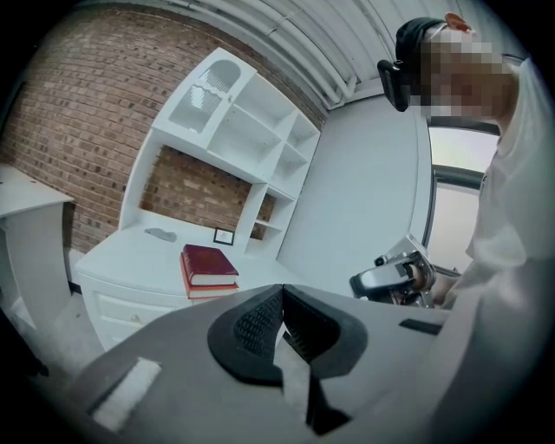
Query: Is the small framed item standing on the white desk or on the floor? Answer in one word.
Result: Desk
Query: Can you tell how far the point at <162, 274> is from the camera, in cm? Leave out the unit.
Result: 34.3
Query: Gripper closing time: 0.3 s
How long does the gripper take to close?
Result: 0.3 s
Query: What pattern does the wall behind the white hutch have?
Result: Rows of bricks
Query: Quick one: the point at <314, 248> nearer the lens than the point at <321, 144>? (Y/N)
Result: Y
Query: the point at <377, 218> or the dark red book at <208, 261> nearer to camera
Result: dark red book at <208, 261>
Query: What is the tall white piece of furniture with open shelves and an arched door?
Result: A desk with a hutch
